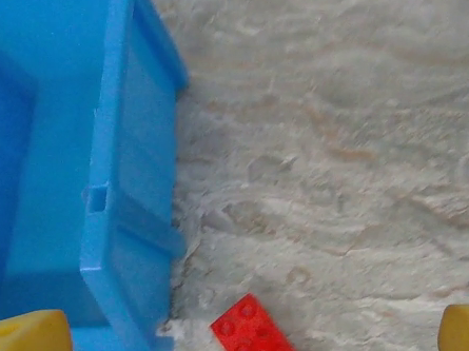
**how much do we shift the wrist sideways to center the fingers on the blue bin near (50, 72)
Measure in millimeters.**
172 mm left, approximately.

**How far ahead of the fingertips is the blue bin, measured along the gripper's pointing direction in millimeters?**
Something like 284 mm.

